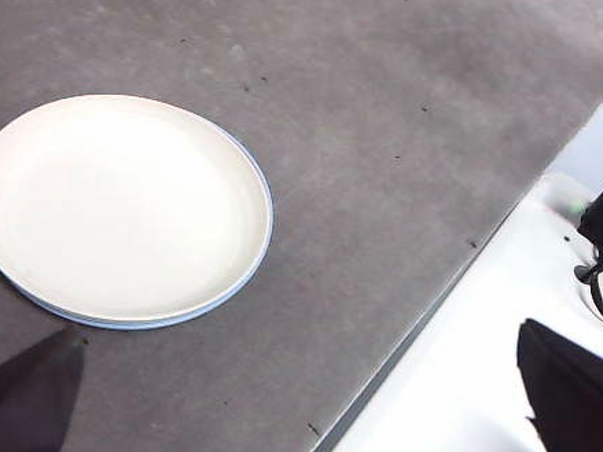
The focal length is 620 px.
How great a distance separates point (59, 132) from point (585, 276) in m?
0.451

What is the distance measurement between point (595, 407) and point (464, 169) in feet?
1.685

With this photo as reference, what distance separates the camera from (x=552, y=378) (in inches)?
4.20

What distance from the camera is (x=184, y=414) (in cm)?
40.0

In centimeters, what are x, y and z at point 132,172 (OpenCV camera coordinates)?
(-13.3, -4.2, 48.8)

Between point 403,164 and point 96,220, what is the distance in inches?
10.82

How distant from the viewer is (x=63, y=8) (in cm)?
58.1

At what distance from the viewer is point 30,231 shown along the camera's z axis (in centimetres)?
43.9

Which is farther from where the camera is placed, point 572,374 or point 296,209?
point 296,209

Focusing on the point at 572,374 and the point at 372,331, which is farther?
the point at 372,331

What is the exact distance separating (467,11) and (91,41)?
1.472ft

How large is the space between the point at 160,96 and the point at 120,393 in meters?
0.265

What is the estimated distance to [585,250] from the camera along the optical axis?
0.561m

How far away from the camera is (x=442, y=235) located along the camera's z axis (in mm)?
536

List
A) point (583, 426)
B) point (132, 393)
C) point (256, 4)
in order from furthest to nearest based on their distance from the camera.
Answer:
1. point (256, 4)
2. point (132, 393)
3. point (583, 426)

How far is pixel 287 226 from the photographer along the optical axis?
1.646 ft

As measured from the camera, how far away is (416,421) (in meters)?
0.435

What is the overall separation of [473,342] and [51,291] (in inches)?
12.05

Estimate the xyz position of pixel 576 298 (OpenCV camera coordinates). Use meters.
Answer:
(0.230, 0.061, 0.528)

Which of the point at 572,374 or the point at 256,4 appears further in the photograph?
the point at 256,4

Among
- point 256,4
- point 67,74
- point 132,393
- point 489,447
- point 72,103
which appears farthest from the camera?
point 256,4

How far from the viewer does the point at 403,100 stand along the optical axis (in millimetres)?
626

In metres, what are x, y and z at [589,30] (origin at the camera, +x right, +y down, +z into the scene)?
(0.374, -0.253, 0.799)
